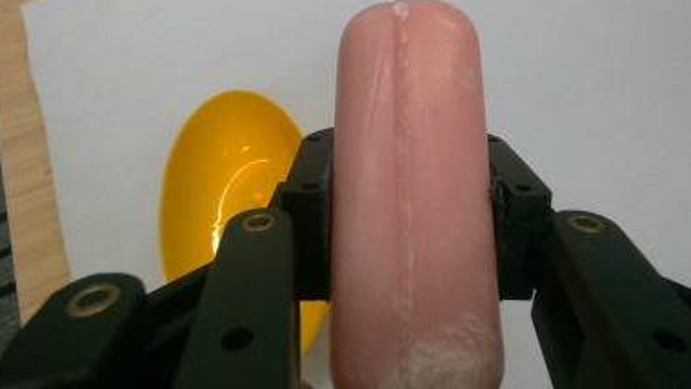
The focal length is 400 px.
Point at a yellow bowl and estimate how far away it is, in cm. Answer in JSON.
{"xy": [224, 199], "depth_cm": 20.1}
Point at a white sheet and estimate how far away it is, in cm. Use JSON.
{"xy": [624, 69], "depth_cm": 25.9}
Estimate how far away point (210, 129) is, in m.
0.194
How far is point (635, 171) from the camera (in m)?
0.232
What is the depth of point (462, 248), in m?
0.079
